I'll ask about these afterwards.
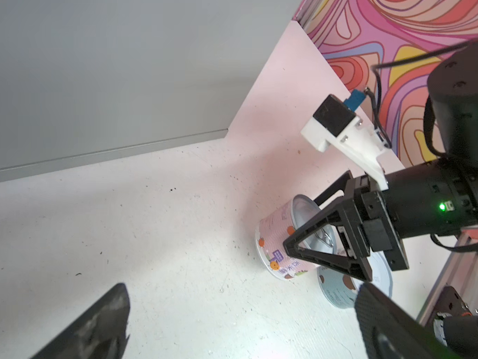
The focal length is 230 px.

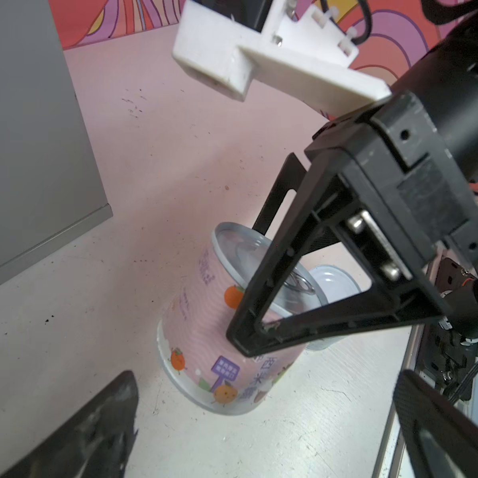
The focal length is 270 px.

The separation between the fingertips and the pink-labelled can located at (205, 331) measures 3.9cm.
